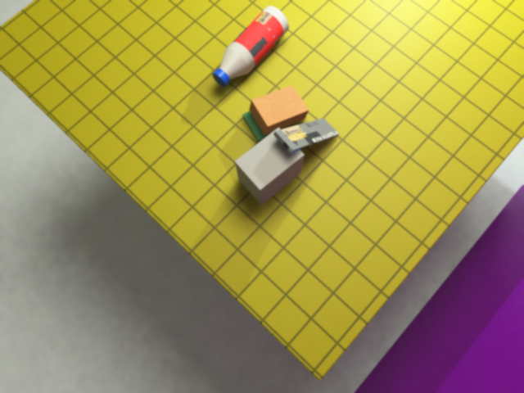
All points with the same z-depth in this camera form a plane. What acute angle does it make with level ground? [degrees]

about 18 deg

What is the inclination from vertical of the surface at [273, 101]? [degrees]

about 78 deg

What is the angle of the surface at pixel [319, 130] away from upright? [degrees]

about 49 deg

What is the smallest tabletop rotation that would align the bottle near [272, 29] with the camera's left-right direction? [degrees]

about 51 deg

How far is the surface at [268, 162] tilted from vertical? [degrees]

about 90 deg

